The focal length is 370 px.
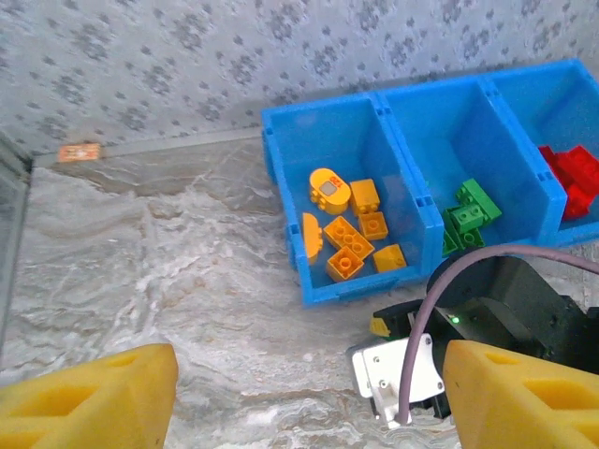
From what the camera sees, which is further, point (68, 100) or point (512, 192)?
point (68, 100)

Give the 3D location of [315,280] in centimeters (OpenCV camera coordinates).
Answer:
(1.5, 7.1, 47.7)

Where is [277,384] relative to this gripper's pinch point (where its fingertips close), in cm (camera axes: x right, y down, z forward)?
(-3.2, 15.0, 33.0)

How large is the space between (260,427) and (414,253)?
0.857 ft

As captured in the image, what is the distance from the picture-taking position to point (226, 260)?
489 mm

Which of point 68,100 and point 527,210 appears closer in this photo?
point 527,210

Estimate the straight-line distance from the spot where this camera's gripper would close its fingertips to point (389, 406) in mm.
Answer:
246

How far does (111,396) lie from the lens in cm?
6.5

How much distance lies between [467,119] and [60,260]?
596mm

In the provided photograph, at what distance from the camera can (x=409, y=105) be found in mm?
494

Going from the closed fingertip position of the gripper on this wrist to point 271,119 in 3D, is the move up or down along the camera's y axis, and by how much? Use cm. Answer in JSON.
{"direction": "up", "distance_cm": 16.7}

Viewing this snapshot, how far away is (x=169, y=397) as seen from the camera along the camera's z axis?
90 millimetres

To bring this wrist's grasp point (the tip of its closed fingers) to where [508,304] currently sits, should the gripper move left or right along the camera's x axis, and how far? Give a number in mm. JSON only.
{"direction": "right", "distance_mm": 126}

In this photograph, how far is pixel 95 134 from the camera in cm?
56.1

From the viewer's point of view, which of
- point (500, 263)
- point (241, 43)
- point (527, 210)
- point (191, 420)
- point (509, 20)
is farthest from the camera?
point (509, 20)

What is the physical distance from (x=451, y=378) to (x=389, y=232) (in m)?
0.410

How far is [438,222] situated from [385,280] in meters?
0.089

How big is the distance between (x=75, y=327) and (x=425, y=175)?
517mm

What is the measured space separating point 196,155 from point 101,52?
178 millimetres

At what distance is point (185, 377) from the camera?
425 mm

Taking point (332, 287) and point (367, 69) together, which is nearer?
point (332, 287)

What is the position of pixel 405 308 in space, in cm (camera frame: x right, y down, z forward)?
(10.4, 8.5, 37.4)

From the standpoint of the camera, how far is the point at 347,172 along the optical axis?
1.802ft

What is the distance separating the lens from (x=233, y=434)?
40.0cm

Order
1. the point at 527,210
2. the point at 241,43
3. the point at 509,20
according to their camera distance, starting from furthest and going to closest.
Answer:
1. the point at 509,20
2. the point at 241,43
3. the point at 527,210

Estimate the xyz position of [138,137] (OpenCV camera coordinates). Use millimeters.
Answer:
(-264, -139, 584)

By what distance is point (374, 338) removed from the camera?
17.69 inches
